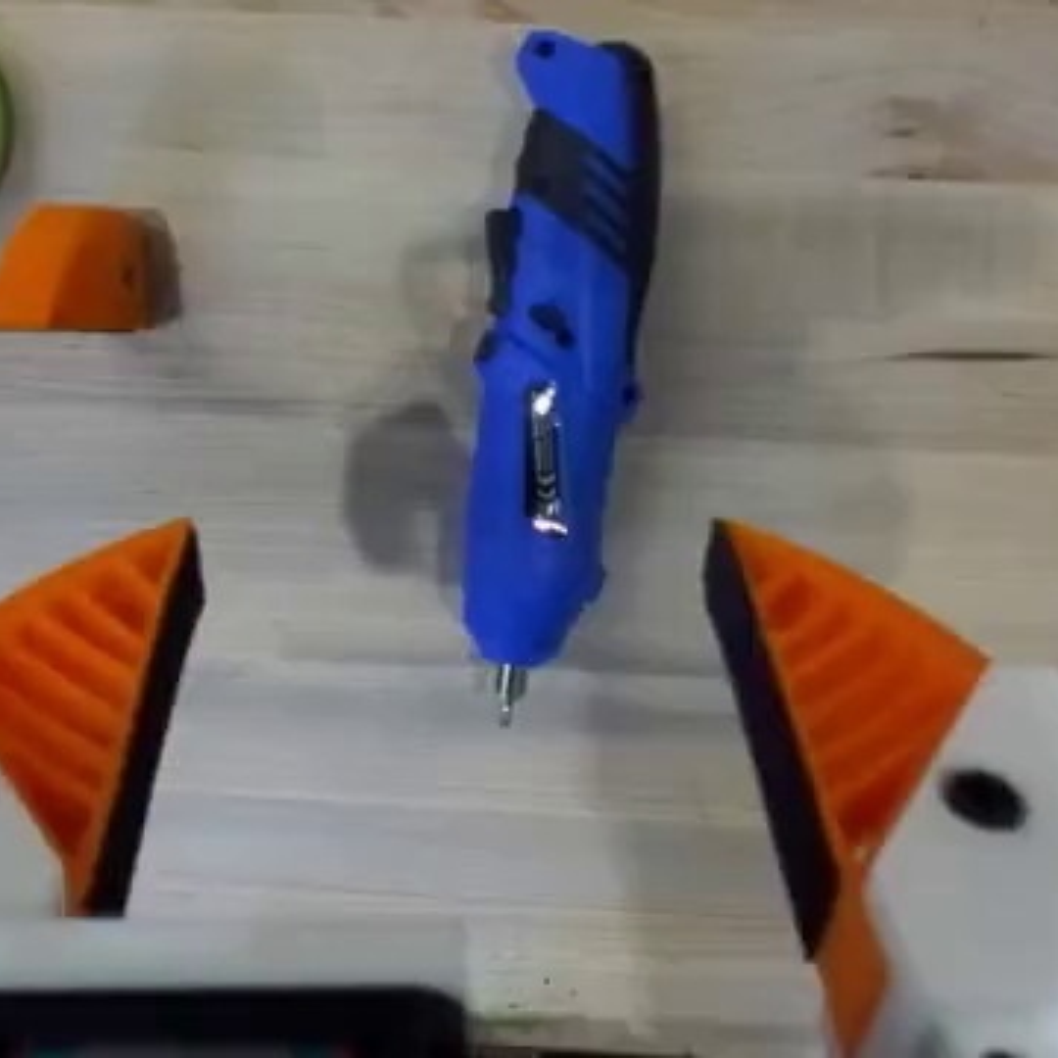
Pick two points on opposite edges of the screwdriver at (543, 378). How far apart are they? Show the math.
True span: about 5.2 cm
Edges: (477, 371), (635, 389)
Apparent span = sqrt((635 - 477)^2 + (389 - 371)^2) = 159 px
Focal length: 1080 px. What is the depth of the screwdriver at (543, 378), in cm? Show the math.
Distance = focal length * true span / apparent span = 1080 * 5.2 / 159 = 35.3 cm
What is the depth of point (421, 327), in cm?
37.9
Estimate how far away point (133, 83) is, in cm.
36.7
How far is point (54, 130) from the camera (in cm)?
37.1
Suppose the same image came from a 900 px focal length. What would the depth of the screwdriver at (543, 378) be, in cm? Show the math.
Distance = focal length * true span / apparent span = 900 * 5.2 / 159 = 29.4 cm
